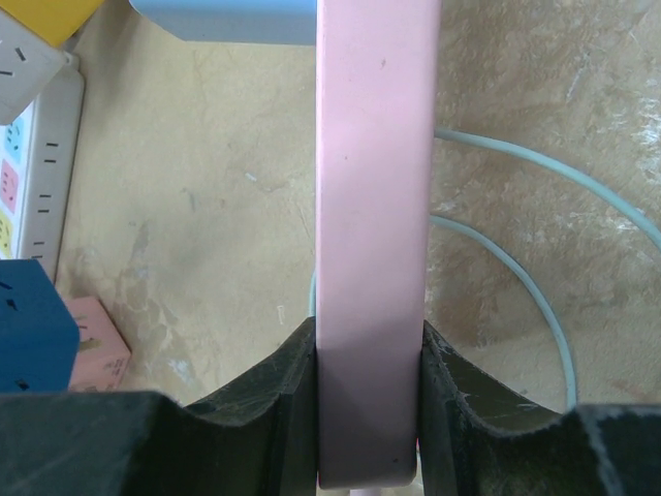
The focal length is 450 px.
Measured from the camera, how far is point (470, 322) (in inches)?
6.62

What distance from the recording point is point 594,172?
137mm

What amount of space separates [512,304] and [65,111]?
0.341m

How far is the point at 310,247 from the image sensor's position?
21.8cm

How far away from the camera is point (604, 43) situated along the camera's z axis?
0.132 m

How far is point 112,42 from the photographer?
12.60 inches

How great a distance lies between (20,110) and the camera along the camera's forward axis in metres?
0.289

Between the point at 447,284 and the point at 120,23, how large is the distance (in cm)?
28.2

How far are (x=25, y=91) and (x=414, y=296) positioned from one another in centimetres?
28.1

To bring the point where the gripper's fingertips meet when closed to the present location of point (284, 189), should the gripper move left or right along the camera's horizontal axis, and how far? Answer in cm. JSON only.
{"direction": "left", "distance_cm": 3.6}

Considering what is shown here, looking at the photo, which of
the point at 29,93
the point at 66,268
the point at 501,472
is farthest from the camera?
the point at 66,268

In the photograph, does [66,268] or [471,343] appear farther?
[66,268]

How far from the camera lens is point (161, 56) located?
28.4cm

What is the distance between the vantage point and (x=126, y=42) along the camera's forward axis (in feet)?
1.013

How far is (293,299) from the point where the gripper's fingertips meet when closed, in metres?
0.086

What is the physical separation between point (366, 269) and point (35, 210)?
1.151ft

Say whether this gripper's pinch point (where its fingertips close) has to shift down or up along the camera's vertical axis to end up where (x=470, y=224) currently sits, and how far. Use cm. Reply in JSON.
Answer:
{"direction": "up", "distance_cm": 3.7}

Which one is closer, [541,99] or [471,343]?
[541,99]

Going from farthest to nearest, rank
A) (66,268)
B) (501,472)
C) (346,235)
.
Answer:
(66,268) → (346,235) → (501,472)

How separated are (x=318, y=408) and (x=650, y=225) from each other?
0.112 meters

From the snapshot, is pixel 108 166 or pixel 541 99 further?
pixel 108 166

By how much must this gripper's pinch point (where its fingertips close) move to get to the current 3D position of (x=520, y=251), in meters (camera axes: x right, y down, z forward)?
(0.054, -0.027, 0.007)

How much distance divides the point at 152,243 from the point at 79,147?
118 millimetres

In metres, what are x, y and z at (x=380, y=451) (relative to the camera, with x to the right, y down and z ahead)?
(0.013, 0.052, 0.113)

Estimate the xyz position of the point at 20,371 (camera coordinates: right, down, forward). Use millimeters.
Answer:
(-121, 48, 187)

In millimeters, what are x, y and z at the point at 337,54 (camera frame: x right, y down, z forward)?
(2, -43, 101)

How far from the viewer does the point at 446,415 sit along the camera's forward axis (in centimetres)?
8.3
